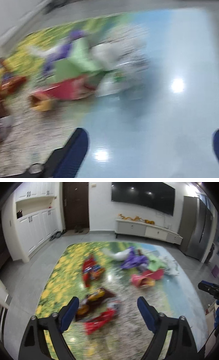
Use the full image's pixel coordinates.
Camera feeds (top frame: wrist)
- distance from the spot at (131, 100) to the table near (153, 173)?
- Roughly 107mm.
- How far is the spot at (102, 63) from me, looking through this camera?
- Roughly 268mm.
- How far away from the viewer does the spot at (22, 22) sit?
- Roughly 2050mm.
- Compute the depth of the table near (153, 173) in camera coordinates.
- Roughly 178mm.
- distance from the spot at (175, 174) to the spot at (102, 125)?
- Roughly 113mm.
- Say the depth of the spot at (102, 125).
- Roughly 243mm.
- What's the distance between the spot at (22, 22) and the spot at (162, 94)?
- Roughly 2311mm.
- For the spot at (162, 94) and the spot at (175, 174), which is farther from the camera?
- The spot at (162, 94).
